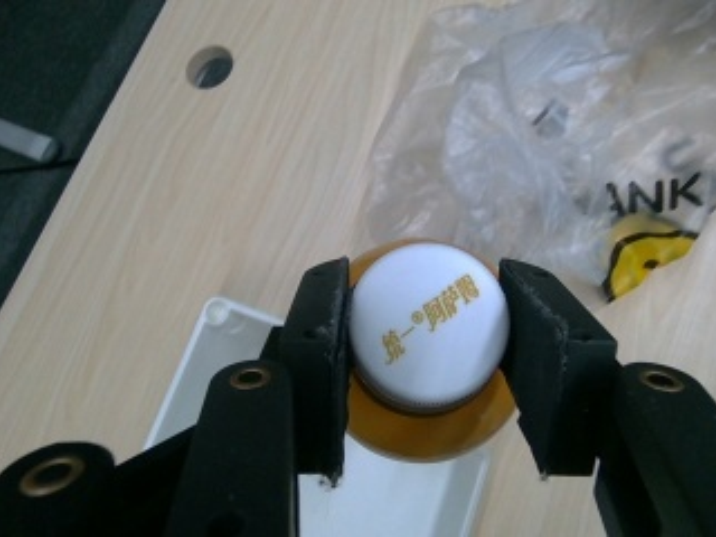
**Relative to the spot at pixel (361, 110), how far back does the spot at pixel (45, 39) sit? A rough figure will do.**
Roughly 42 in

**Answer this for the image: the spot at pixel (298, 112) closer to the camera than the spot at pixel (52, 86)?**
Yes

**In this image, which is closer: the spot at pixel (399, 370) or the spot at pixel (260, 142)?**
The spot at pixel (399, 370)

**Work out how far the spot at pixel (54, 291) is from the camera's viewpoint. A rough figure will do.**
Roughly 18 in

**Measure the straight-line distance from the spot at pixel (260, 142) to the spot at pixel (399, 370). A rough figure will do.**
Roughly 16 in

